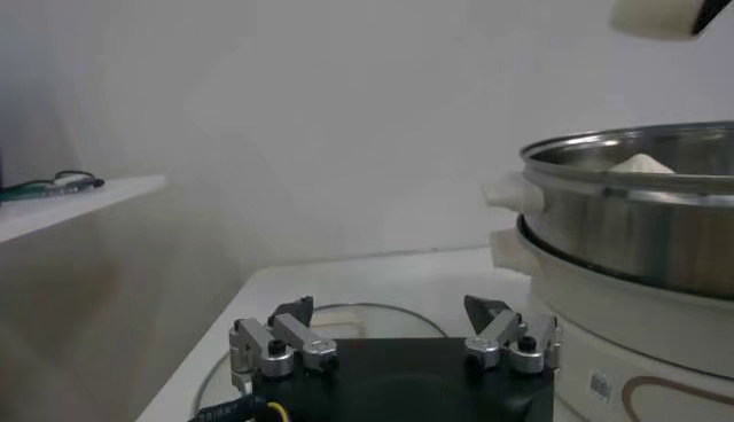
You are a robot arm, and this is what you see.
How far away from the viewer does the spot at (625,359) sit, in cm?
Around 27.0 cm.

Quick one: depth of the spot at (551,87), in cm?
Its depth is about 63.4 cm.

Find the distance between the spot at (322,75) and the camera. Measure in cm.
Somewhere near 64.7 cm.

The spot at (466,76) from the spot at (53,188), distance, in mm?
The distance is about 642 mm.

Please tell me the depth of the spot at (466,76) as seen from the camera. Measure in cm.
The spot at (466,76) sits about 63.6 cm away.

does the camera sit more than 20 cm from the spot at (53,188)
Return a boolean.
true

